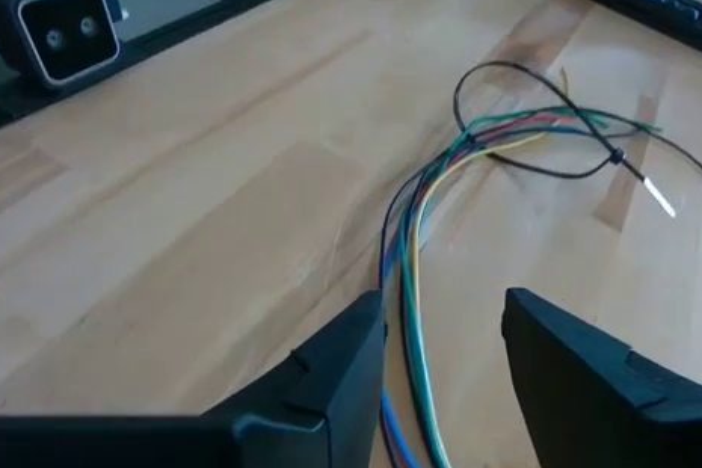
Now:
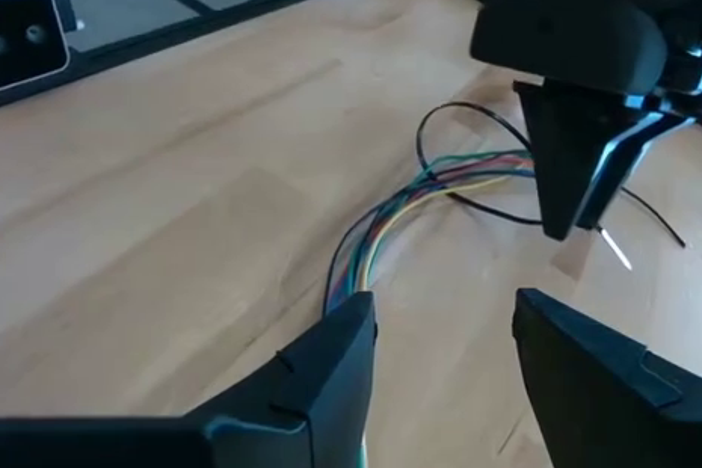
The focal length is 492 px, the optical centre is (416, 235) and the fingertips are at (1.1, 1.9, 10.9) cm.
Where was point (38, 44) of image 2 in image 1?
[91, 36]
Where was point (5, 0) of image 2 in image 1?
out of view
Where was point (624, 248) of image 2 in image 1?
[666, 196]
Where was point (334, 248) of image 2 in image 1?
[384, 211]
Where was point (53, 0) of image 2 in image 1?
out of view
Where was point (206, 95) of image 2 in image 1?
[246, 74]
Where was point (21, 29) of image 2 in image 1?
[76, 22]
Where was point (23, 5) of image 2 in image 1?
out of view
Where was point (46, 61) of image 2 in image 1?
[98, 52]
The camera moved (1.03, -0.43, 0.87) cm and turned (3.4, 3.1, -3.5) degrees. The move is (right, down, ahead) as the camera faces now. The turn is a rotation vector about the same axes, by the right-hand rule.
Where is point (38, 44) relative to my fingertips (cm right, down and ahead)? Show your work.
Same point in image 1: (91, 36)
Lens distortion: small
Corrected for the turn = (91, 36) rotated by (-3.4, -3.1, 3.5) degrees = (72, 42)
Shift in x = 72 - 38 = 34 px
Pixels from centre = 72 - 416 = -344 px
Depth = (focal length * move right - pixels from centre * move ahead) / shift = (492 * 1.03 - (-344) * 0.87) / 34 = (506.76 - (-299.28)) / 34 = 806.04 / 34 = 23.7 cm
Right of the camera: about -18.5 cm
Down from the camera: about -9.3 cm
From the fingertips = (right, down, depth) - fingertips = (-18.5, -9.3, 23.7) - (1.1, 1.9, 10.9) = (-19.6, -11.2, 12.8) cm
Between the fingers? no
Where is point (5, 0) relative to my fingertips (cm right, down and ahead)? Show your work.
Same point in image 1: out of view, so can't triangulate
Depth by eye: about 21.6 cm
Right of the camera: about -18.3 cm
Down from the camera: about -10.4 cm
From the fingertips = (right, down, depth) - fingertips = (-18.3, -10.4, 21.6) - (1.1, 1.9, 10.9) = (-19.4, -12.3, 10.7) cm
Between the fingers? no
